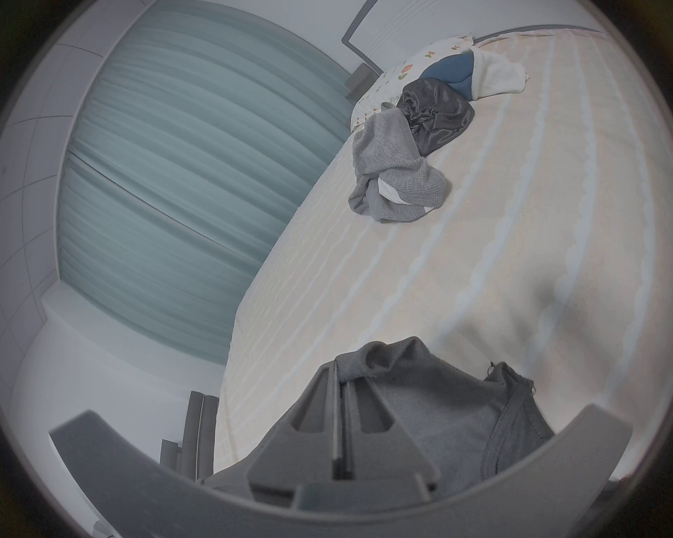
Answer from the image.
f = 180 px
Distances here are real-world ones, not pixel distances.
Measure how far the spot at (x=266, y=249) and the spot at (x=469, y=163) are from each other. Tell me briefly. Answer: Just about 145.6 cm.
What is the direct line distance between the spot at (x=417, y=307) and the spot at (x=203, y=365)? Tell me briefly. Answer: Roughly 278.8 cm in a straight line.
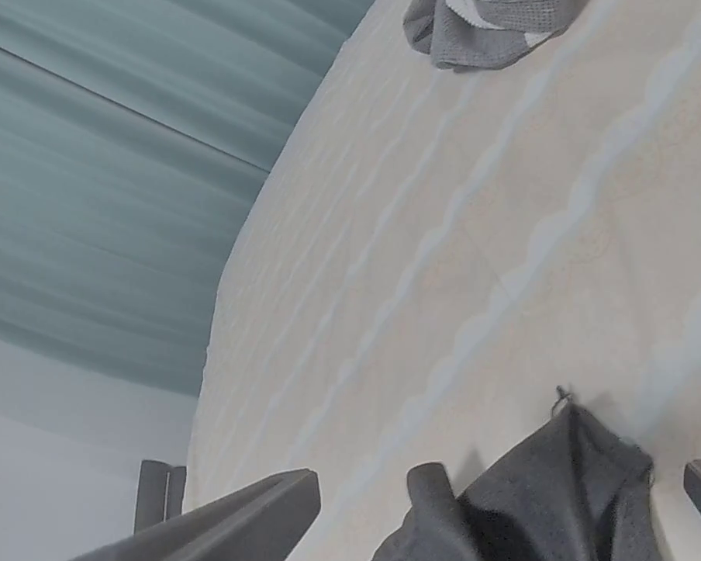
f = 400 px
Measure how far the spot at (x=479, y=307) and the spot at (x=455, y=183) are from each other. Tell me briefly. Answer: Just about 9.0 cm.
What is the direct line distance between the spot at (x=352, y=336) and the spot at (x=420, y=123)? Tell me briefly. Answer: Roughly 17.7 cm in a straight line.
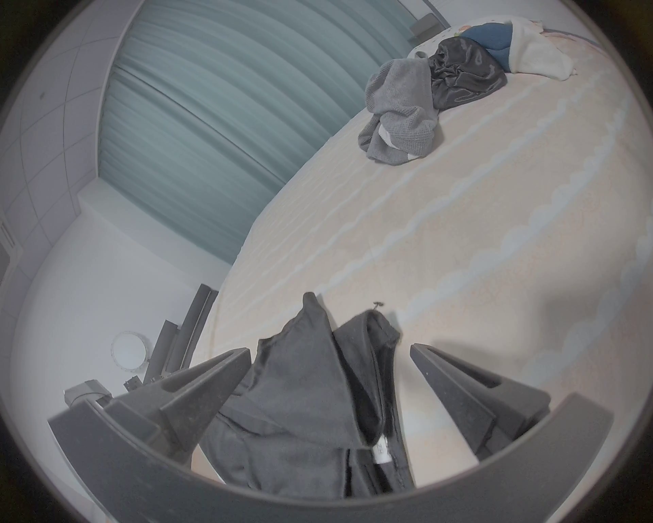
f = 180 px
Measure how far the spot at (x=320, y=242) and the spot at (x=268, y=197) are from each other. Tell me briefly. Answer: Just about 154.6 cm.
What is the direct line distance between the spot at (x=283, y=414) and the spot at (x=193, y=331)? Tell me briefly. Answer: Roughly 227.2 cm in a straight line.
